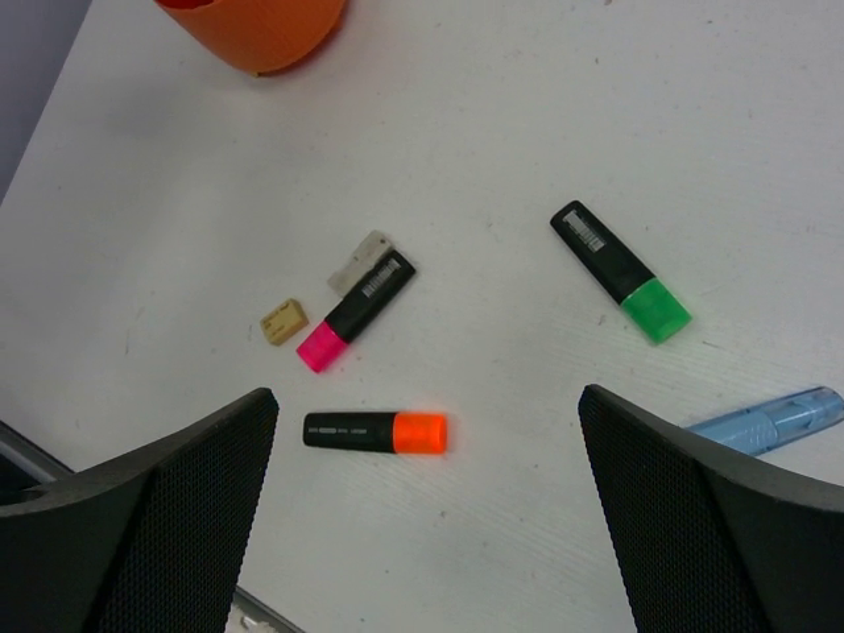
Query: What depth would a depth sensor at the camera report for the green-ended highlighter at 620,271? Give it in centimetres. Round it. Reply in plain English.
Result: Roughly 31 centimeters from the viewpoint.
Query: Does the pink-ended highlighter at 376,289 surpass 1 centimeter in width? Write 1 for yes and 0 for no.
Result: 1
Query: Measure the width of the green-ended highlighter at 620,271 from the image. Give it in centimetres. Round it. Reply in plain English.
Result: Around 3 centimeters across.
